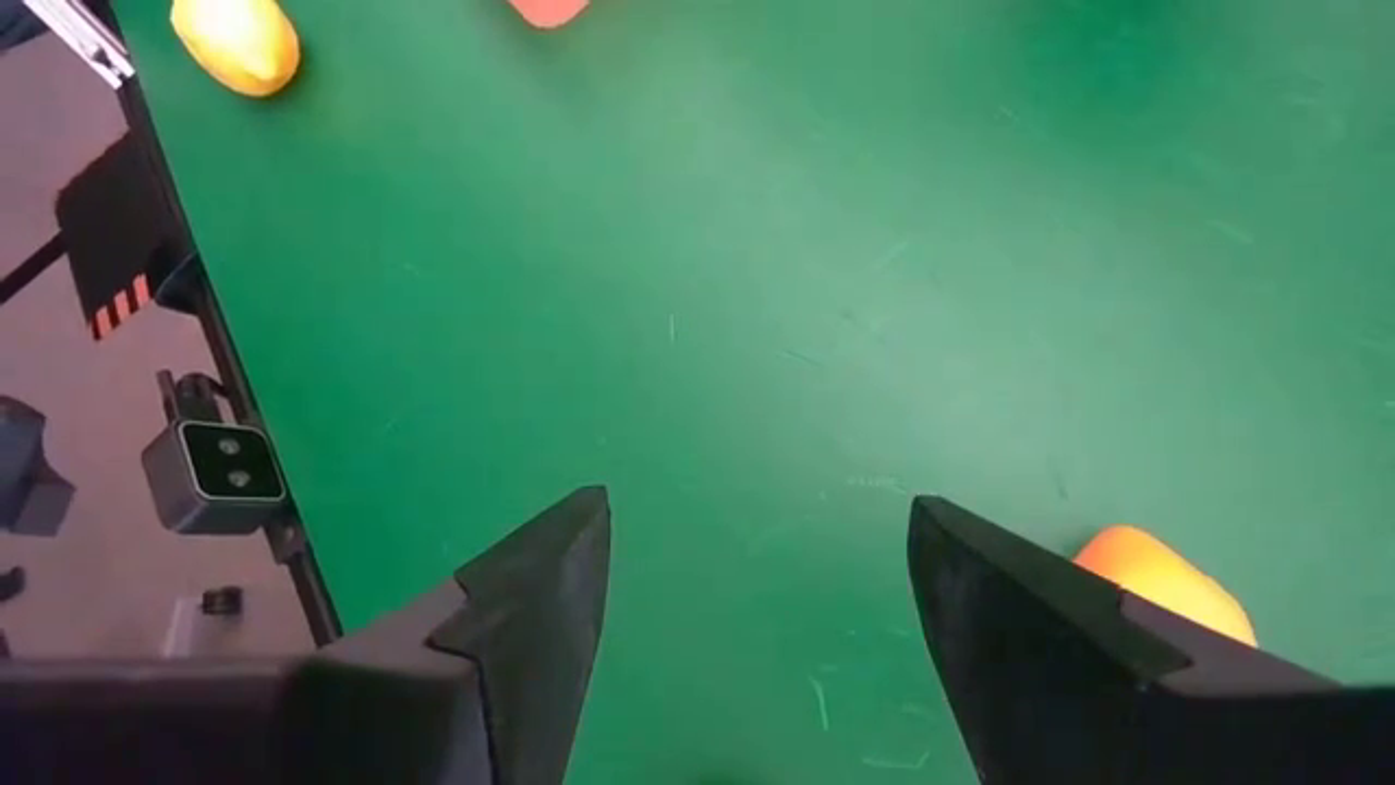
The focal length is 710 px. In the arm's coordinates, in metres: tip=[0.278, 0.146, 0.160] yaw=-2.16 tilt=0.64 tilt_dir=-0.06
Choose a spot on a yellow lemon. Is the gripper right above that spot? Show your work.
Yellow lemon: pixel (240, 40)
Where the gripper would land: (886, 524)
Gap right in the picture ~ -0.313 m
Gap up in the picture ~ 0.249 m
Picture right, in the arm's axes = (cos(yaw), sin(yaw)) = (cos(-2.16), sin(-2.16)) = (-0.556, -0.831)
Picture up, in the arm's axes = (-sin(yaw), cos(yaw)) = (0.831, -0.556)
Move = gap right * picture right + gap up * picture up = -0.313 * (-0.556, -0.831) + 0.249 * (0.831, -0.556) = (0.381, 0.122) m
Target = tip + move = (0.278, 0.146) + (0.381, 0.122) = (0.659, 0.268) m
Distance to move = sqrt(0.381**2 + 0.122**2) = 0.400 m
Lined up (within 0.02 m)? 0.400 >= 0.02, so no
